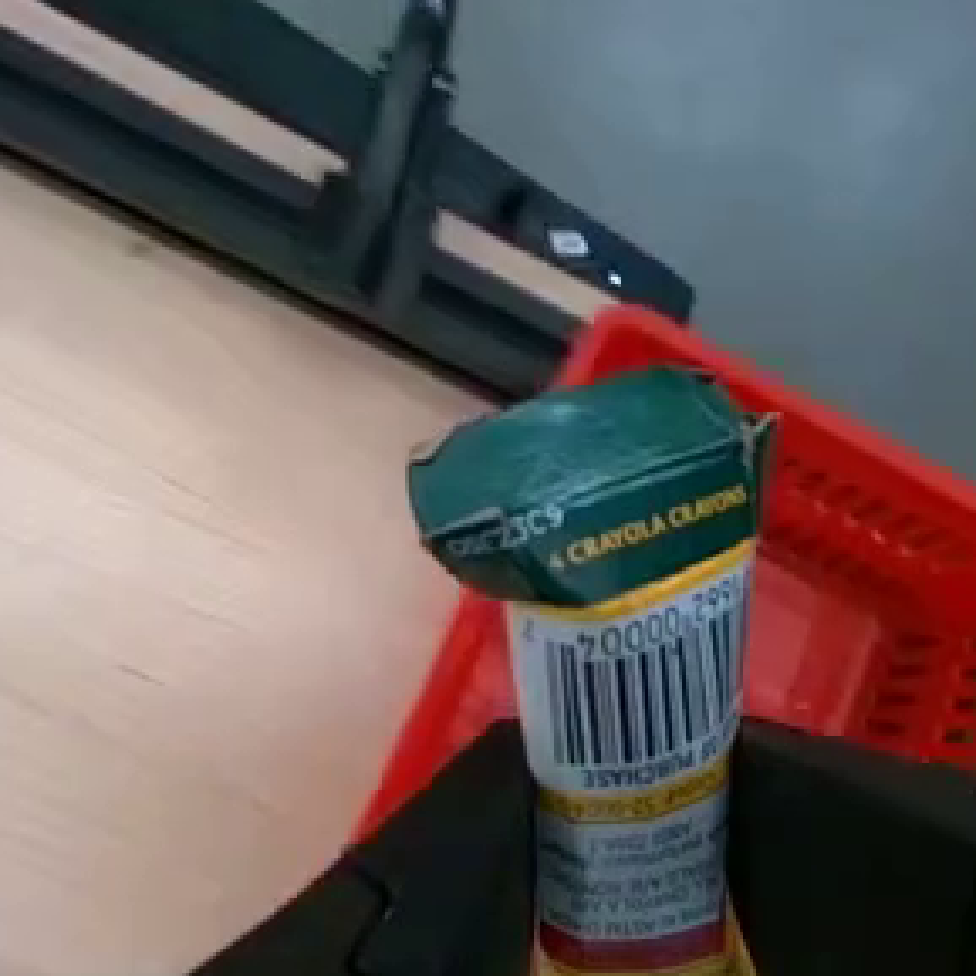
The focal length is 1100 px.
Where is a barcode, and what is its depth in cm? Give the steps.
Position in the image: (643, 704)
Edge pixels: (553, 708), (736, 677)
Size in pixels = sqrt((736 - 553)^2 + (708 - 677)^2) = 186 px
Real size ≈ 1.6 cm
Distance from the camera = focal length * real size / size in pixels = 1100 * 1.6 / 186 = 9.5 cm
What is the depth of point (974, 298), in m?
1.28
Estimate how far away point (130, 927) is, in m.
0.22
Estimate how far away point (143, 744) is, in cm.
22.3
